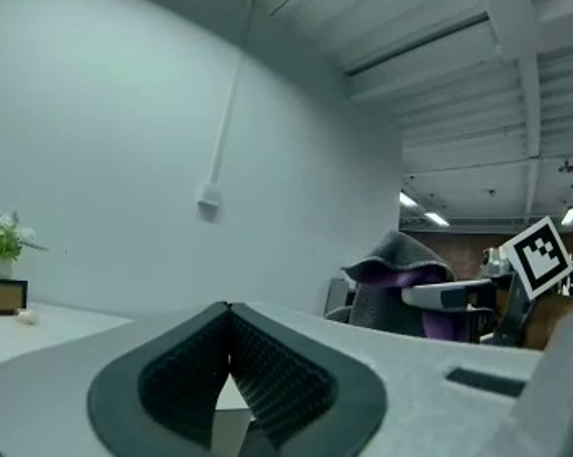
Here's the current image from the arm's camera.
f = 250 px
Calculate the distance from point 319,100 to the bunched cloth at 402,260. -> 154.0 centimeters
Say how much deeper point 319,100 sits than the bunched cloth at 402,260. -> 125.7 centimeters
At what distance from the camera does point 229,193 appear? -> 113.9 centimeters
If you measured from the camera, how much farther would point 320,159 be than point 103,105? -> 86.9 centimeters
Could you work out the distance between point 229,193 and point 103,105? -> 68.3 centimeters
